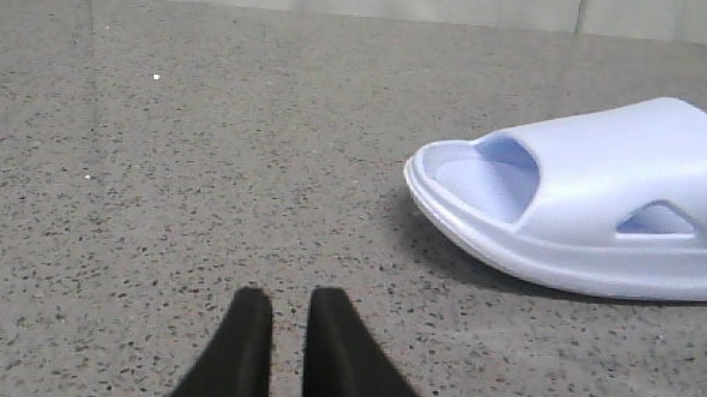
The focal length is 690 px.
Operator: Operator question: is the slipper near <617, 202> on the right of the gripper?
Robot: yes
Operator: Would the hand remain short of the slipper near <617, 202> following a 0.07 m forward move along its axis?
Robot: yes
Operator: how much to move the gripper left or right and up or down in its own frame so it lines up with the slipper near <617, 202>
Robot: 0.122 m to the right, 0.041 m down
